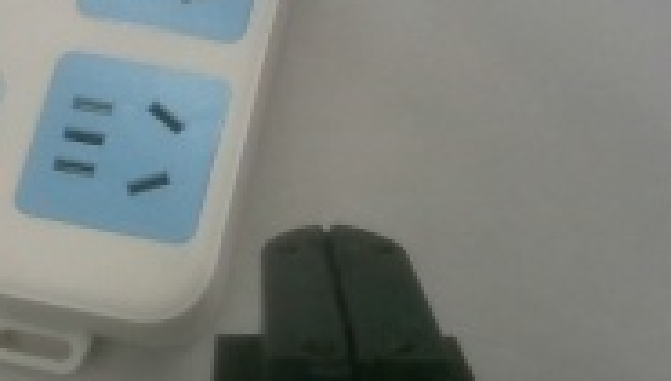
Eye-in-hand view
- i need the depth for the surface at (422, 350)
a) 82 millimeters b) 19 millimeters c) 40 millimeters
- a
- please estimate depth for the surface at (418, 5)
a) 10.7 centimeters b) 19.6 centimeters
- b
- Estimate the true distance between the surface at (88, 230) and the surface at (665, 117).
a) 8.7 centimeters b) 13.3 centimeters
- b
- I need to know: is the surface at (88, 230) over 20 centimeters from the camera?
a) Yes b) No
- b
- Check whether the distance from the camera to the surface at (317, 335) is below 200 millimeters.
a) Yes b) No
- a
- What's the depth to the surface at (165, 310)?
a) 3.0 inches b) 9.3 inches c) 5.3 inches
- c
